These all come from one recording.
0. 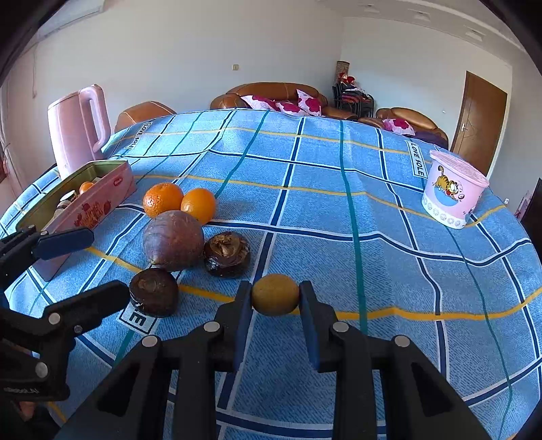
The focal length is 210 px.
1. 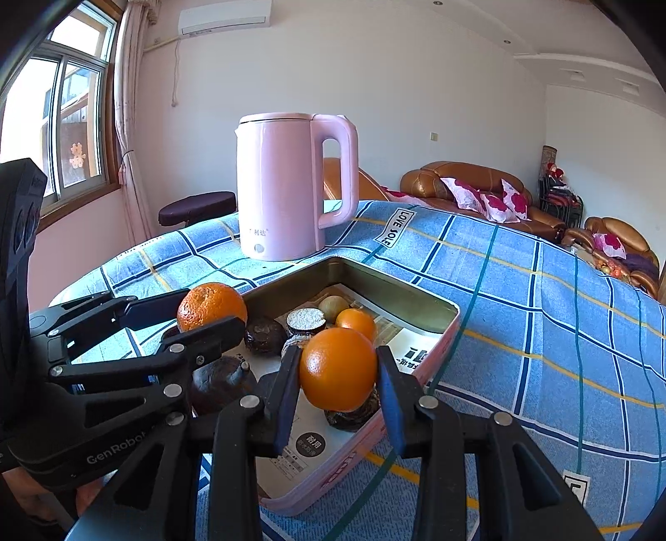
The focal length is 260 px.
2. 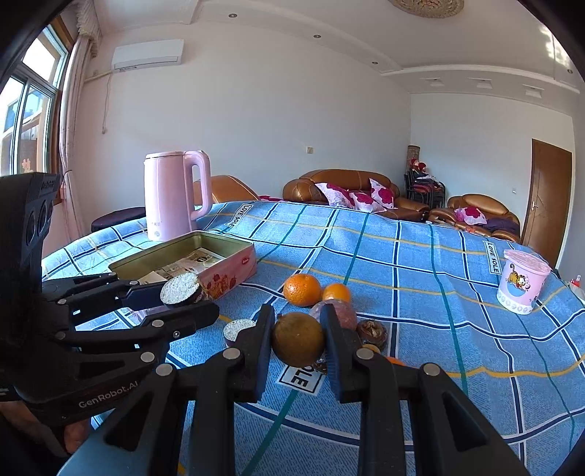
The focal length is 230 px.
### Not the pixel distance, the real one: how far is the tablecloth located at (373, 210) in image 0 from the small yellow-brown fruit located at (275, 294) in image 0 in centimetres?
Approximately 16.7 cm.

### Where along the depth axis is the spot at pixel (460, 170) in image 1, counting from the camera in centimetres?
Maybe 226.9 cm.

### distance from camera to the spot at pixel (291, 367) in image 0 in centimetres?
10.3 cm or so.

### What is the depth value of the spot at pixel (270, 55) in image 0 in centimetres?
221.8 cm from the camera.

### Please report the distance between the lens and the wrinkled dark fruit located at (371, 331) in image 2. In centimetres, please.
I'd say 20.3 cm.

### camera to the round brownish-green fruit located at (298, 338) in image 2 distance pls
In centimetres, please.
That's 9.4 cm.

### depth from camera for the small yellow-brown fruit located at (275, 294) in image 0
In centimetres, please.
I'd estimate 10.6 cm.

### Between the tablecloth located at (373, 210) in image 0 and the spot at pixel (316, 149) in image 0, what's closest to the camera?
The tablecloth located at (373, 210) in image 0, it seems.

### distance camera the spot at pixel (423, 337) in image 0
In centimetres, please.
That's 10.8 cm.

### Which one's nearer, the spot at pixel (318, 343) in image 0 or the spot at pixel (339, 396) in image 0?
Looks like the spot at pixel (339, 396) in image 0.

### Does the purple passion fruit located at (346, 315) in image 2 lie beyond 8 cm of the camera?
yes

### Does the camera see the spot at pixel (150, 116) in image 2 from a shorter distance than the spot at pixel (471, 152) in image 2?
yes

